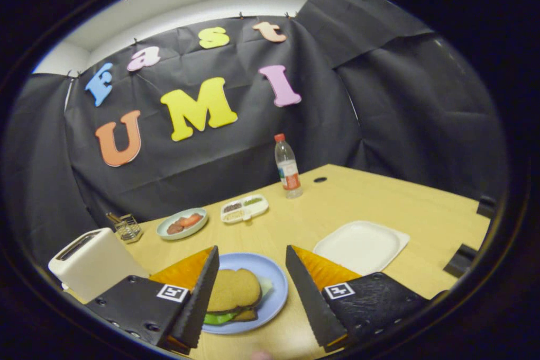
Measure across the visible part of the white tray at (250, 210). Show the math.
Actual size ≈ 16.7 cm
Edge pixels: (220, 217), (267, 201)
Size in pixels = √((267 - 220)² + (217 - 201)²) = 50 px
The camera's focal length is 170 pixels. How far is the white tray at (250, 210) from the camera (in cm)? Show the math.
Distance from the camera = focal length × actual size / size in pixels = 170 × 16.7 / 50 = 56.8 cm
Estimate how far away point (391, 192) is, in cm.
36.1
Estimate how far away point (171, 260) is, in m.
0.342
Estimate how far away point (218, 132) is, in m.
0.815
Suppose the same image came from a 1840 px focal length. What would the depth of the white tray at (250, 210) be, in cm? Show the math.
Distance from the camera = focal length × actual size / size in pixels = 1840 × 16.7 / 50 = 614.6 cm
